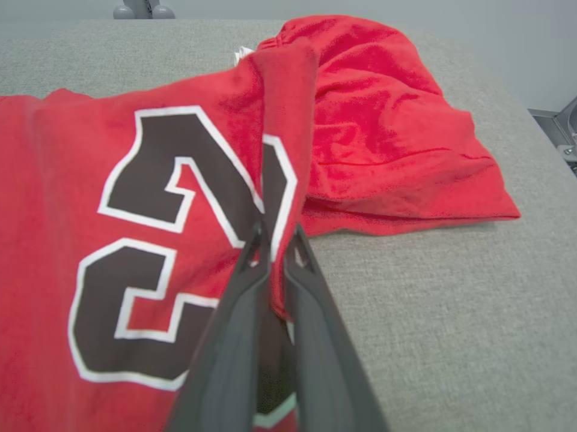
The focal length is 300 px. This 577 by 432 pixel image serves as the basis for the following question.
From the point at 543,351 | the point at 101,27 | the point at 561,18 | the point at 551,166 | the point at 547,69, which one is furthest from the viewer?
the point at 547,69

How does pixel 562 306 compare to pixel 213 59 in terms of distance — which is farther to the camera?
pixel 213 59

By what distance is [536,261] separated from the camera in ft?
0.587

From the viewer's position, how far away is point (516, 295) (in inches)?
6.51

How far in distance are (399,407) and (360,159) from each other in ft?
0.405

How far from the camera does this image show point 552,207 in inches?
8.06

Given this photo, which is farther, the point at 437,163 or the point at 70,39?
the point at 70,39

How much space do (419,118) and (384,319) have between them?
0.365ft

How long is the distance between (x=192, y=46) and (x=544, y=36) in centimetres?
73.7

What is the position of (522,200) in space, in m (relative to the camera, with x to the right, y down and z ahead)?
(0.162, -0.011, 0.204)

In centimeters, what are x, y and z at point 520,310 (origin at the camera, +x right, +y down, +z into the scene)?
(12.7, 5.2, 16.1)

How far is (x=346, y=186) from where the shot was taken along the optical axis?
0.491 feet

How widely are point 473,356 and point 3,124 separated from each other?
0.882 ft

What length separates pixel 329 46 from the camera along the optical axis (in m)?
0.193

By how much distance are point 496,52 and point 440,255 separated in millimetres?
684

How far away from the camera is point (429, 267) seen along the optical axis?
0.166 metres

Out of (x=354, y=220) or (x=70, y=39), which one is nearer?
(x=354, y=220)

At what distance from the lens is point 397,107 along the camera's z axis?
16.9cm

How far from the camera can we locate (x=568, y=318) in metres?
0.162

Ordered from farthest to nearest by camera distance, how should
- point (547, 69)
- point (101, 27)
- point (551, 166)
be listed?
point (547, 69) > point (101, 27) > point (551, 166)

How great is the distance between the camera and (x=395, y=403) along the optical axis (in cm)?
13.3

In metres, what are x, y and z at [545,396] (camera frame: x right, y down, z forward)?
(0.125, 0.088, 0.140)

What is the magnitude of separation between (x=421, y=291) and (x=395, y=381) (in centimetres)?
4.8
